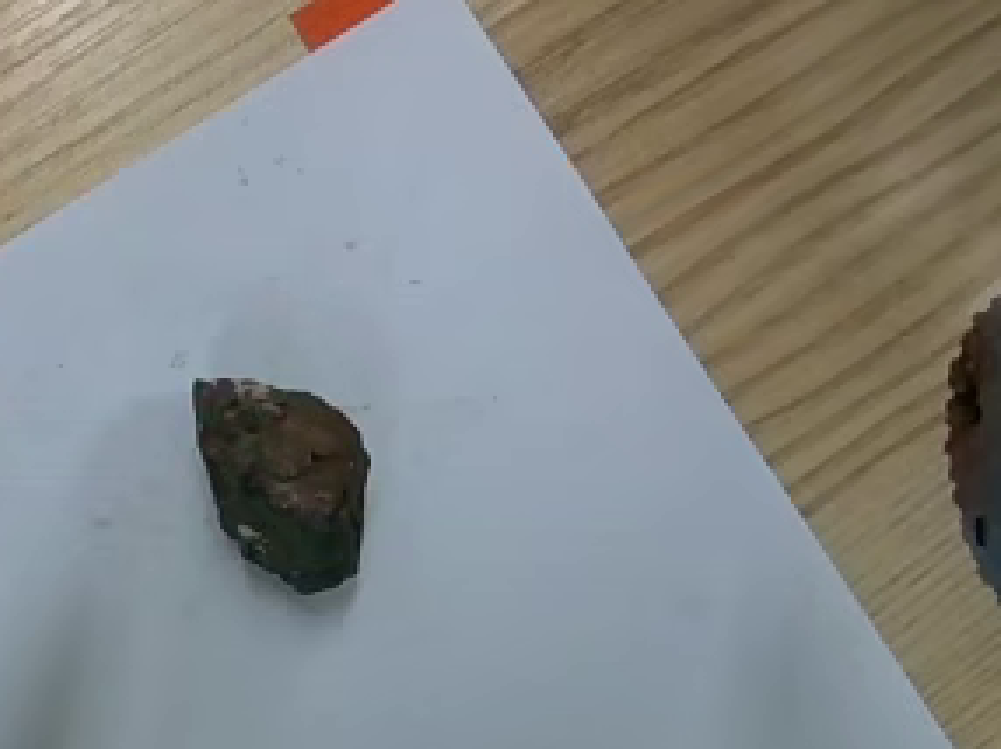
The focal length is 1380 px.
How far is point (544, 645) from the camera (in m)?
0.181
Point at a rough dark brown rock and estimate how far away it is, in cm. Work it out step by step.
Location: (285, 456)
Endpoints: (281, 390), (281, 579)
Apparent size = 579 - 390 = 189 px
Real size ~ 2.3 cm
Distance from the camera = focal length * real size / apparent size = 1380 * 2.3 / 189 = 16.8 cm
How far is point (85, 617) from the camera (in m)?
0.175
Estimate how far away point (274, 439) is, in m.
0.161
